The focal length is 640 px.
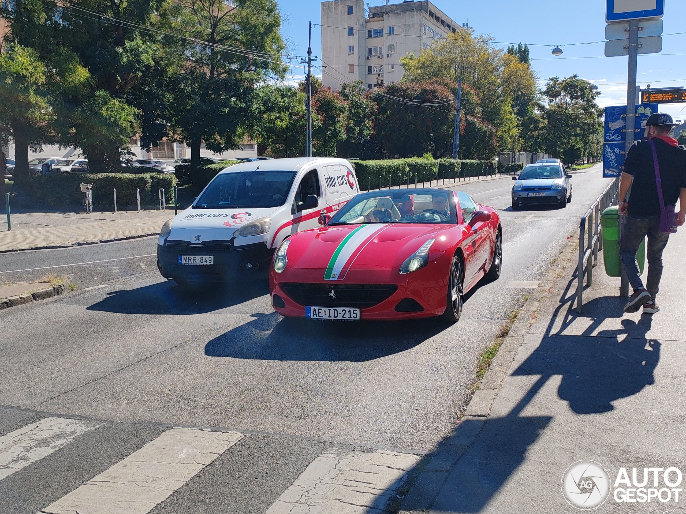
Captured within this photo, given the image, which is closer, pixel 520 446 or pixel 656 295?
pixel 520 446

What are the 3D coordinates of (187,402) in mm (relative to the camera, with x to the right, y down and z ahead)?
(-1145, 1071, 4691)

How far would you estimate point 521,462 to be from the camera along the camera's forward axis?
11.5 ft

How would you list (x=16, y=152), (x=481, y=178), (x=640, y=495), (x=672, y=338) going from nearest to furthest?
(x=640, y=495) → (x=672, y=338) → (x=16, y=152) → (x=481, y=178)

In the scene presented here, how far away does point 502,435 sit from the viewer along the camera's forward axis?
385 centimetres

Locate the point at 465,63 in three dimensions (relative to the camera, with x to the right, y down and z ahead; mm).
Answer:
(13447, -21299, 70312)

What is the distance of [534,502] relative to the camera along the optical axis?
309 centimetres

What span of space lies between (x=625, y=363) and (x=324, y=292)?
276cm

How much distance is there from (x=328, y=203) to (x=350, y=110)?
42.8 m

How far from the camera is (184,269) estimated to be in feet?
28.6

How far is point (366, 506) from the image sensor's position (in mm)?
3137

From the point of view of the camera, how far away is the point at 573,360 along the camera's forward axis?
17.0 ft

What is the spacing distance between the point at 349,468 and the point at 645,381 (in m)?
2.45

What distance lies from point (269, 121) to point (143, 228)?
53.8 ft

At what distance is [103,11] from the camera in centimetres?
2675

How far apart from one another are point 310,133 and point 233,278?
25.2 m

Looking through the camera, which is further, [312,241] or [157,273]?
[157,273]

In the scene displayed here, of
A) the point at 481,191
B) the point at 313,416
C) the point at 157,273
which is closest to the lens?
the point at 313,416

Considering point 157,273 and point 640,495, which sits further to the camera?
point 157,273

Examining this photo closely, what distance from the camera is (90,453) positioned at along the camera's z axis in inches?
152

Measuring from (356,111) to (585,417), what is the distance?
50.4m

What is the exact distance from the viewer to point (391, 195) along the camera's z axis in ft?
26.5

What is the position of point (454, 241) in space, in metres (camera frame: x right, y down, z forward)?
(1.19, -0.17, 6.82)
